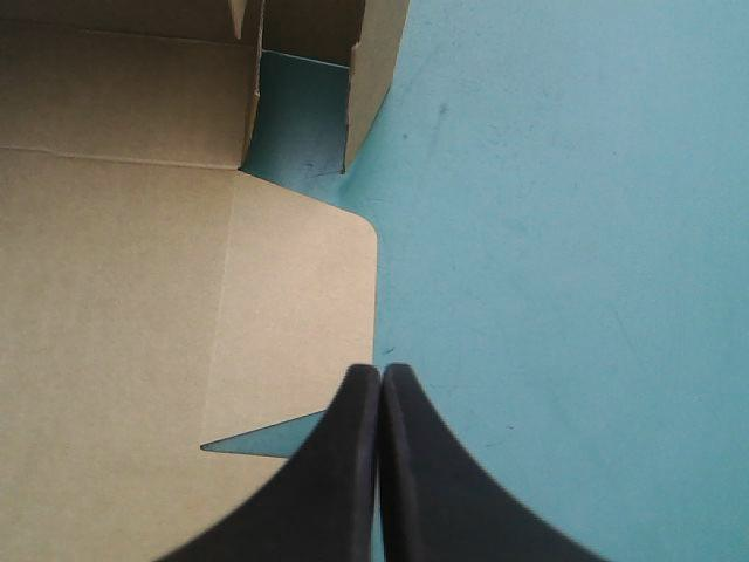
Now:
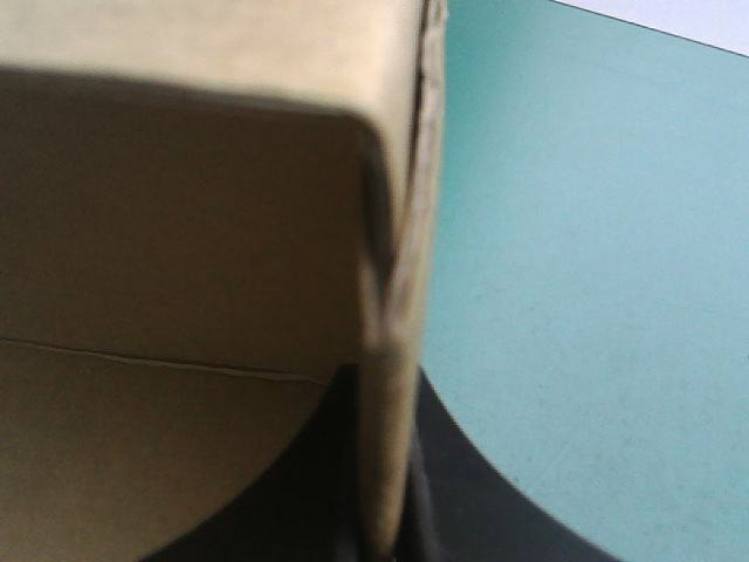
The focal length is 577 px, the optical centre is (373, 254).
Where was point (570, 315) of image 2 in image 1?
out of view
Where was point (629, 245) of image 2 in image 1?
out of view
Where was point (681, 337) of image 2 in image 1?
out of view
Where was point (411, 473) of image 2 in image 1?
on the gripper
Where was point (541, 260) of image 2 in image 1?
out of view
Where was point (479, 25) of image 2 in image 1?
out of view
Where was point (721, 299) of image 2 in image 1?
out of view
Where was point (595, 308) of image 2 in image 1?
out of view
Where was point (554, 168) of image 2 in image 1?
out of view
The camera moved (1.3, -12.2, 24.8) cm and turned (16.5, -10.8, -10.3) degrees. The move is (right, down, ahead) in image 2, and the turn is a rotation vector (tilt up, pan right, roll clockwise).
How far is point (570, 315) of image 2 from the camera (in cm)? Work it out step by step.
Match in image 1: out of view, so can't triangulate
Depth by eye ≈ 26.1 cm
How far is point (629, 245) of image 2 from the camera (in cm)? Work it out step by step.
Match in image 1: out of view, so can't triangulate
Depth by eye ≈ 28.3 cm
